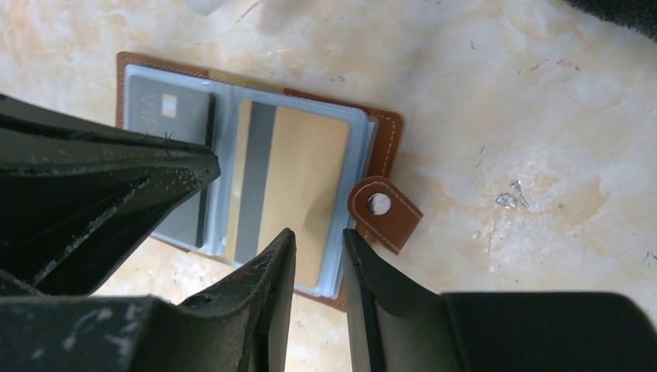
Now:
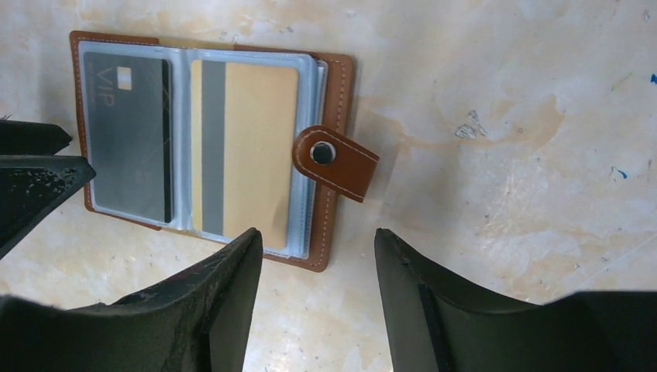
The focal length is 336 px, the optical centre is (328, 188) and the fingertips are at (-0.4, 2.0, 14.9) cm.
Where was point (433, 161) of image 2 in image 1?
[471, 223]
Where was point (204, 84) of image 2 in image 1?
[252, 124]
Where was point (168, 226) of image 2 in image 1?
[198, 250]
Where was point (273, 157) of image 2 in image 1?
[314, 201]
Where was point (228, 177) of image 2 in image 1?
[266, 214]
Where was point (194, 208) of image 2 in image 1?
[227, 238]
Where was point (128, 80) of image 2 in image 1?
[172, 108]
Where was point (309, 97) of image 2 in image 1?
[358, 149]
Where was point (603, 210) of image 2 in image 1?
[634, 290]
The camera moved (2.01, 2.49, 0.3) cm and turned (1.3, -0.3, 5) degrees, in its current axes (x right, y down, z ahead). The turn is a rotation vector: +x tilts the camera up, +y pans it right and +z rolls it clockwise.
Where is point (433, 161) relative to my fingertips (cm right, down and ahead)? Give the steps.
Same point in image 1: (471, 223)
Lens distortion: small
Corrected for the turn = (471, 223) rotated by (-1.3, 0.3, -5) degrees = (476, 218)
Shift in y = 218 - 161 = 57 px
Pixels from centre = 218 - 188 = 30 px
Depth = (focal length * move down - pixels from centre * move ahead) / shift = (336 * 2.49 - 30 * 0.3) / 57 = (836.64 - 9) / 57 = 827.64 / 57 = 14.5 cm
Right of the camera = (x - centre x) * depth / focal length = (433 - 328) * 14.5 / 336 = 4.5 cm
Down from the camera = (y - centre y) * depth / focal length = (161 - 188) * 14.5 / 336 = -1.2 cm
Offset = (right, down, depth) - fingertips = (4.5, -1.2, 14.5) - (-0.4, 2.0, 14.9) = (4.9, -3.2, -0.4) cm
Would closing now pinch that exact spot? no
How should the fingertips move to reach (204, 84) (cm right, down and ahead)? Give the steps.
Same point in image 1: (252, 124)
Lens distortion: small
Corrected for the turn = (252, 124) rotated by (-1.3, 0.3, -5) degrees = (249, 139)
Shift in y = 139 - 84 = 55 px
Pixels from centre = 139 - 188 = -49 px
Depth = (focal length * move down - pixels from centre * move ahead) / shift = (336 * 2.49 - (-49) * 0.3) / 55 = (836.64 - (-14.7)) / 55 = 851.34 / 55 = 15.5 cm
Right of the camera = (x - centre x) * depth / focal length = (204 - 328) * 15.5 / 336 = -5.7 cm
Down from the camera = (y - centre y) * depth / focal length = (84 - 188) * 15.5 / 336 = -4.8 cm
Offset = (right, down, depth) - fingertips = (-5.7, -4.8, 15.5) - (-0.4, 2.0, 14.9) = (-5.3, -6.8, 0.6) cm
Would closing now pinch that exact spot? no
